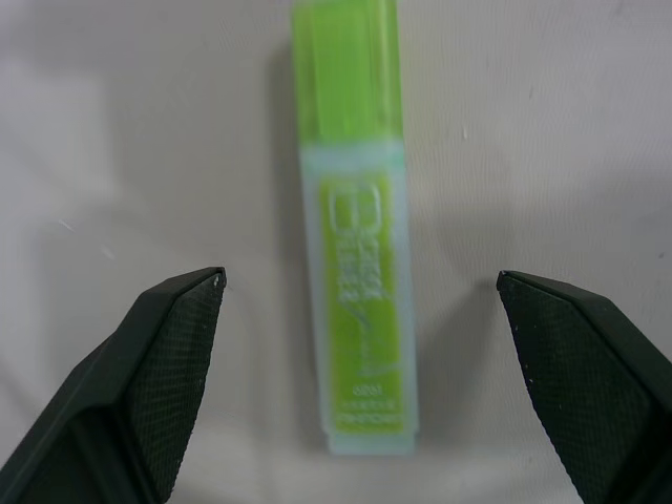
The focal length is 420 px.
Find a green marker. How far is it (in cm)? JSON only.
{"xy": [347, 53], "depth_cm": 8.3}
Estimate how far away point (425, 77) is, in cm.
10.0
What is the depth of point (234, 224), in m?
0.111
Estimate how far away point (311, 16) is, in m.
0.083
